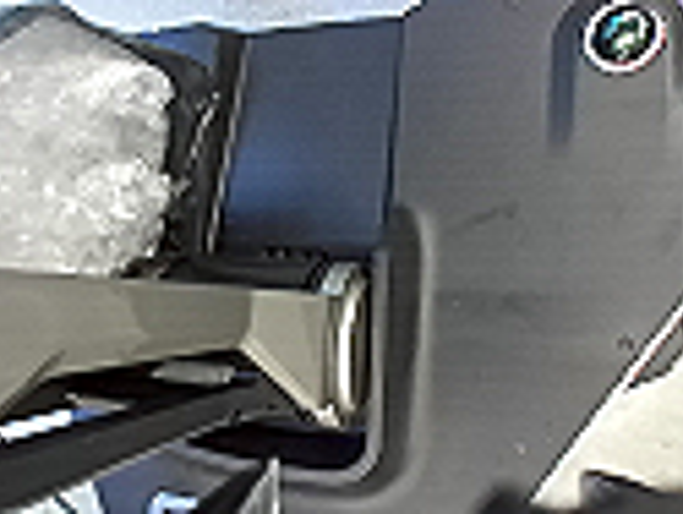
Relative to the camera, is the spot at x=505, y=101 farther off than the spot at x=281, y=363?
Yes.
How far from the camera would you say the spot at x=226, y=226 is? Measure in m.
0.494 m.
For this image, is the camera closer to the spot at x=144, y=347 or not, when compared with the spot at x=510, y=248?
Yes.
How far away does the spot at x=30, y=352 sit from the point where this was shot? Measure in m.
0.162 m.
Measure the spot at x=603, y=177 to the spot at x=144, y=347, straight line. Measure in m.
0.329 m.
What depth would a depth sensor at the camera report for the spot at x=603, y=177? Measure in m.
0.358 m.
